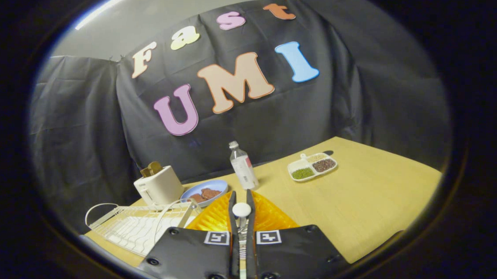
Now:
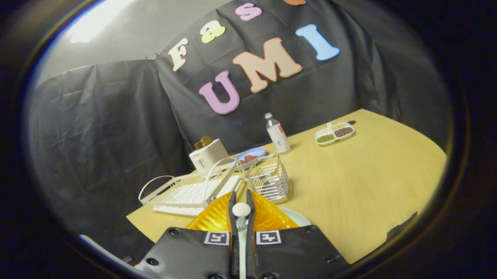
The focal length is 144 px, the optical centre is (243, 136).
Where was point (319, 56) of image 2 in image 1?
[295, 77]
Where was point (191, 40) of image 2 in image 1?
[160, 45]
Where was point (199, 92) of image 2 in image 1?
[153, 106]
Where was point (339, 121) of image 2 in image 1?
[313, 150]
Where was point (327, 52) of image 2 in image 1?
[305, 73]
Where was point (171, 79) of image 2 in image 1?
[127, 87]
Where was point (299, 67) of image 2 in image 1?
[271, 88]
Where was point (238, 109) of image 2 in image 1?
[195, 131]
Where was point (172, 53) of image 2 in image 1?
[136, 57]
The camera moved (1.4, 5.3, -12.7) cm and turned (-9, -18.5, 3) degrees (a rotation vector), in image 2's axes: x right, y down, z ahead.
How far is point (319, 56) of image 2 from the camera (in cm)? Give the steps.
Match in image 1: (295, 77)
Lens distortion: too large to triangulate
Depth ≈ 62.3 cm
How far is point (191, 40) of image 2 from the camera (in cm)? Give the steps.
Match in image 1: (160, 45)
Lens distortion: too large to triangulate
Depth ≈ 92.7 cm
